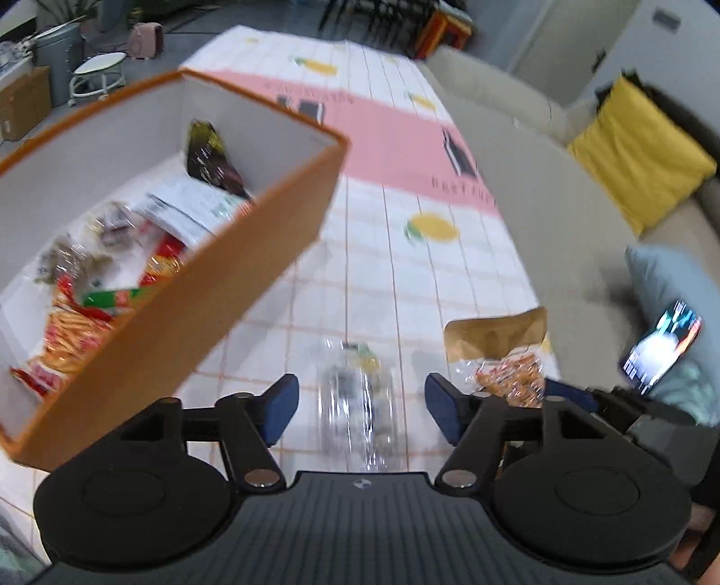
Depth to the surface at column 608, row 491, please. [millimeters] 45 millimeters
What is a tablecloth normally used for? It is used to cover and protect or decorate a table.
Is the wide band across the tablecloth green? No, the wide band across the tablecloth is pink.
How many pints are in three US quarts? There are six pints in three US quarts.
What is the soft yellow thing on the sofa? A cushion
